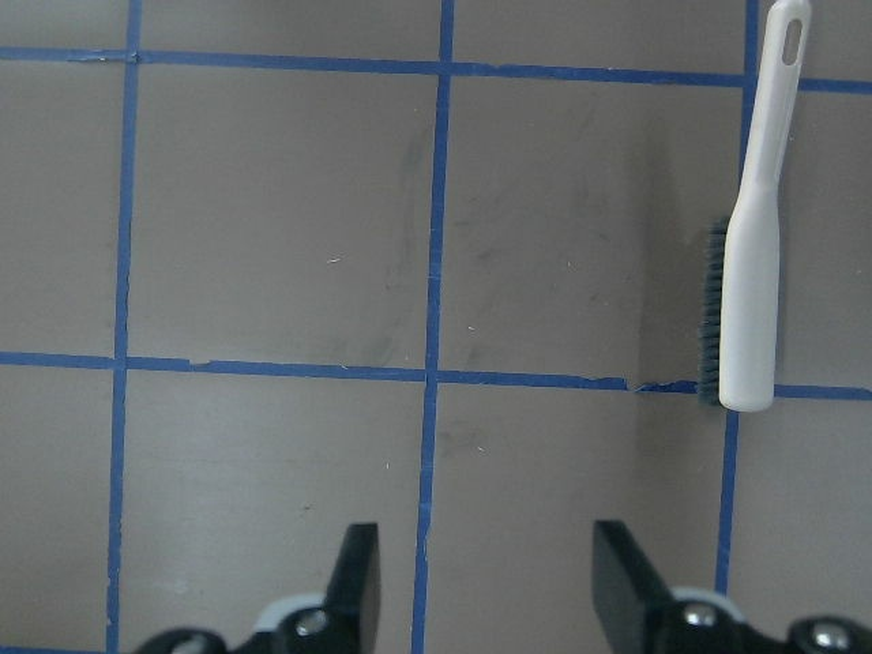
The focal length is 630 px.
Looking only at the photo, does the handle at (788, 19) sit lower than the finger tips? no
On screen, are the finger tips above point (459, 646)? yes
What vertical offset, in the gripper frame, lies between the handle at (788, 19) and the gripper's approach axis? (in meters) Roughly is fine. 0.23 m up
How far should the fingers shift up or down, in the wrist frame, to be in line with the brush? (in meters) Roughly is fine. 0.05 m up
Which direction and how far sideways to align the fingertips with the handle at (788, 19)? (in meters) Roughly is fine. 0.21 m to the right
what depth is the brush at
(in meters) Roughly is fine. 0.43 m
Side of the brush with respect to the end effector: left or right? right
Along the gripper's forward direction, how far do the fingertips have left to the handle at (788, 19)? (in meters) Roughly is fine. 0.27 m
